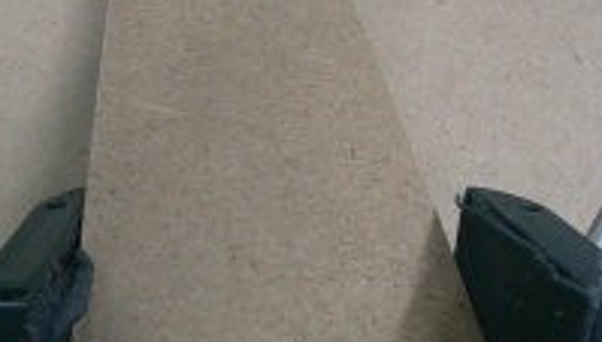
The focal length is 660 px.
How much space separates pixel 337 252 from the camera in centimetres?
9.4

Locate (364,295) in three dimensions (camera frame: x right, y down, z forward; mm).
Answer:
(8, 17, 90)

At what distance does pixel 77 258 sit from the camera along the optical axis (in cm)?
8.4

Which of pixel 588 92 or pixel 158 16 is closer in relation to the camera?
pixel 158 16

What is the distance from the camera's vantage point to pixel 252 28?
5.39 inches

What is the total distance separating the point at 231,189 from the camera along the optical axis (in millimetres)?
98

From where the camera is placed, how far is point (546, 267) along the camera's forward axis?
0.08 m

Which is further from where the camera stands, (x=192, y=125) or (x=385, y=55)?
(x=385, y=55)

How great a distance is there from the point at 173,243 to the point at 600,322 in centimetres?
5.2

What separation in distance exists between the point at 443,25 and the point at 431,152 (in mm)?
39

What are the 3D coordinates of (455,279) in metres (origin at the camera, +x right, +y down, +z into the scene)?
(0.022, 0.016, 0.096)

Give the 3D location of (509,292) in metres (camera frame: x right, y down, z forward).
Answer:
(0.026, 0.015, 0.086)

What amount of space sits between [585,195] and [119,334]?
4.97 inches

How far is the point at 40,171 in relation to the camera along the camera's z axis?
14.3 cm

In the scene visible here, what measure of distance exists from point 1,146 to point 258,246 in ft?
0.27

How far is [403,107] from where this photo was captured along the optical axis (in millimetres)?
169

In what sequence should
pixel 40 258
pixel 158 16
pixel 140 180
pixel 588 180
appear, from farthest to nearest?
pixel 588 180 > pixel 158 16 > pixel 140 180 > pixel 40 258

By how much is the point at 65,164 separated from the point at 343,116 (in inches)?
2.63

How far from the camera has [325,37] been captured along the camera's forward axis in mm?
140

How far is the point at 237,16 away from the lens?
0.14m

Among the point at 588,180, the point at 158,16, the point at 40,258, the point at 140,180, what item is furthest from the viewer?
the point at 588,180

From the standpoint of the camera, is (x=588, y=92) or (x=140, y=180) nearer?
(x=140, y=180)
